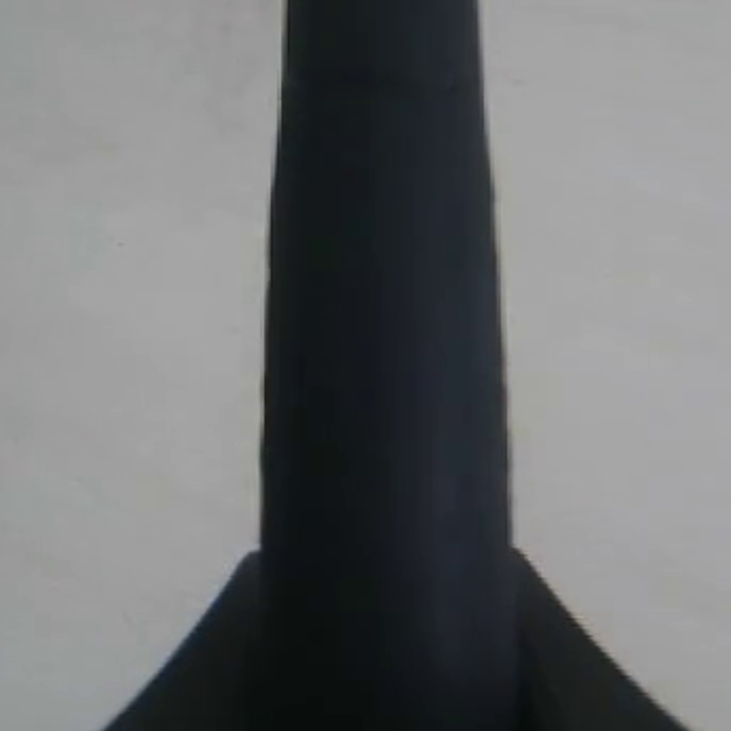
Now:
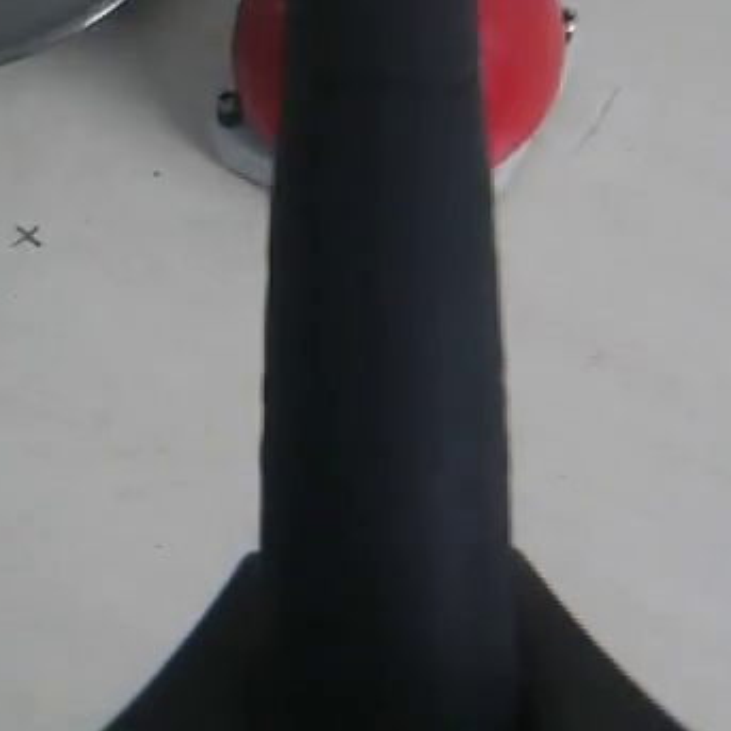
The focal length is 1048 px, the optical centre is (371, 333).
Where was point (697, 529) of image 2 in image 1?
[681, 115]
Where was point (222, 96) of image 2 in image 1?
out of view
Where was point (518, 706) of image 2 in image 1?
on the gripper
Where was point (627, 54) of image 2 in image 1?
out of view
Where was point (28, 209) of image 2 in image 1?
out of view
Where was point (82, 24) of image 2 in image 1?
out of view
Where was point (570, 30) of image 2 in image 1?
out of view
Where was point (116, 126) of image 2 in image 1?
out of view
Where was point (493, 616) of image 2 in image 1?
on the gripper
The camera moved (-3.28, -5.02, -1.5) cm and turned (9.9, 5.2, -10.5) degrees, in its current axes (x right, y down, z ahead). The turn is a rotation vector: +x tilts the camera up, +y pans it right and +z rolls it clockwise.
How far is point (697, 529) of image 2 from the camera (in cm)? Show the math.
Match in image 1: (681, 115)
Lens distortion: small
With the camera's turn undone = (681, 115) rotated by (-9.9, -5.2, 10.5) degrees = (593, 350)
Parallax in y = 350 - 529 = -179 px
Pixels from centre = 350 - 333 = 17 px
Depth = (focal length · move down - pixels from centre · move ahead) / parallax = (1048 · (-5.02) - 17 · (-1.5)) / (-179) = (-5260.96 - (-25.5)) / (-179) = -5235.46 / (-179) = 29.2 cm
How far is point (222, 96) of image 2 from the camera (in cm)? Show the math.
Match in image 1: out of view, so can't triangulate
Estimated depth ≈ 29.3 cm
